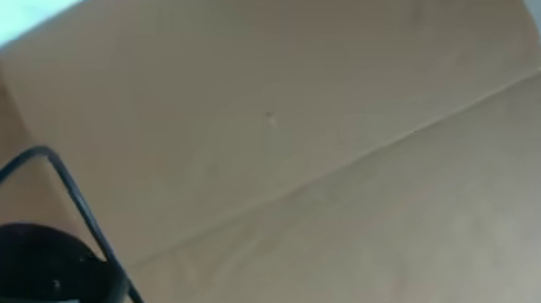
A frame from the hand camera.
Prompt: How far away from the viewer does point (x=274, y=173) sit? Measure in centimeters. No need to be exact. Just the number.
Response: 95

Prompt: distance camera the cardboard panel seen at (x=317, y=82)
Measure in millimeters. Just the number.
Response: 932

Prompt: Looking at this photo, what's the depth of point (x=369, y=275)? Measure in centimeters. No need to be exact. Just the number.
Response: 94

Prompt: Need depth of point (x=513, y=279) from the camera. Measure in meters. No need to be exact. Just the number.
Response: 0.91

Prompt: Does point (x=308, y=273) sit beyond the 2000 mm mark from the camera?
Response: No.

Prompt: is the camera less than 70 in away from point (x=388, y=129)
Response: Yes.

